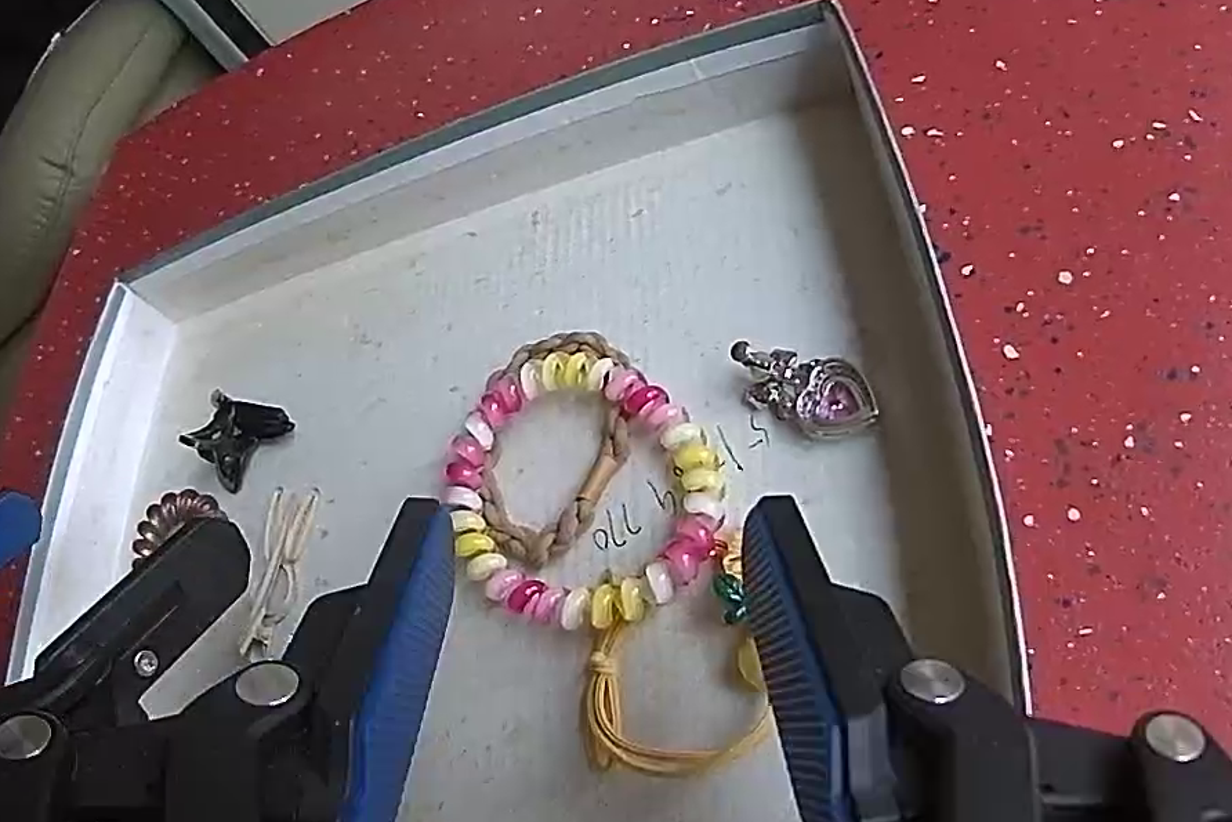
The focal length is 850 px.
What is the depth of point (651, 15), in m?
0.302
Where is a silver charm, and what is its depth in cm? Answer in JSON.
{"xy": [826, 398], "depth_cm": 18.3}
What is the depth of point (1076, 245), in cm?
18.3
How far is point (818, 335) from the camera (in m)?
0.198
